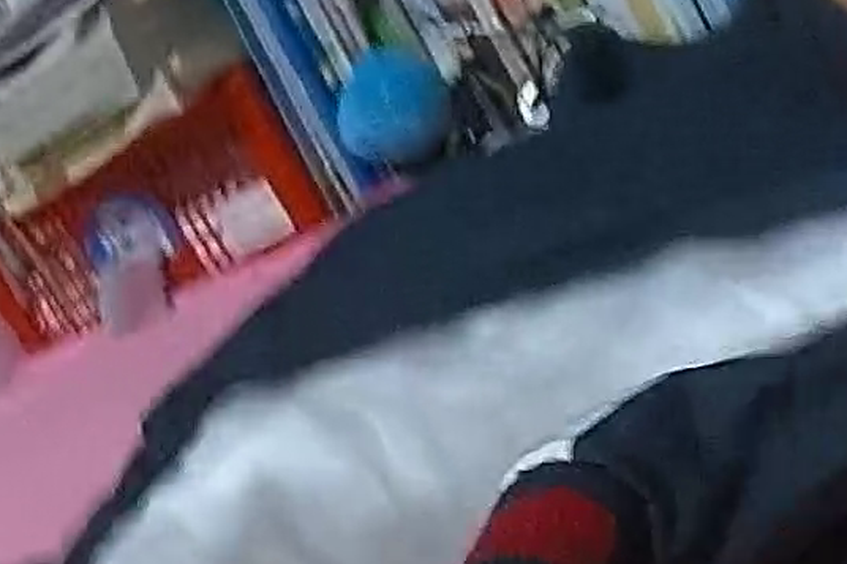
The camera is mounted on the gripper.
**what's the real distance the blue plush ball @ (394, 106) to the red crate @ (226, 141)
Options: 6.0 inches | 2.8 inches**
6.0 inches

**Test: the blue plush ball @ (394, 106) width greater than 7 inches?
Options: Yes | No**
No

**The red crate @ (226, 141) is how far from the camera?
Options: 33.1 inches | 109.7 inches | 60.3 inches**
33.1 inches

